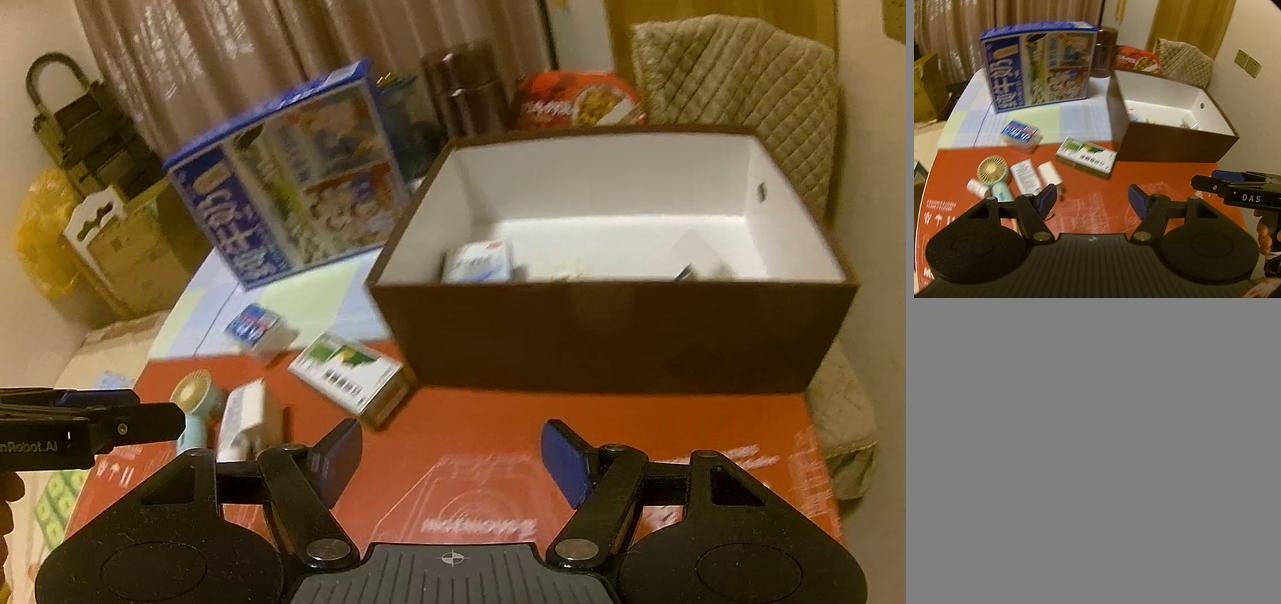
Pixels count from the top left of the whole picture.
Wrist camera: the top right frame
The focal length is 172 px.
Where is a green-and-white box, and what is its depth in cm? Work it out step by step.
Pixel: (1086, 157)
Edge pixels: (1059, 147), (1112, 166)
Span in the image = sqrt((1112 - 1059)^2 + (166 - 147)^2) = 56 px
Real span: about 11.5 cm
Depth = focal length * real span / span in the image = 172 * 11.5 / 56 = 35.3 cm
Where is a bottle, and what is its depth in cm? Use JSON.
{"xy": [975, 187], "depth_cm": 26.0}
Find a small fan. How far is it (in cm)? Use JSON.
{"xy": [992, 172], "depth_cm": 28.1}
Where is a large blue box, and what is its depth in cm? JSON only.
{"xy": [1038, 66], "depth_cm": 37.1}
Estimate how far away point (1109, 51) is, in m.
0.558
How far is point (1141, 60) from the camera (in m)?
0.603
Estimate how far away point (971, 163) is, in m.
0.318
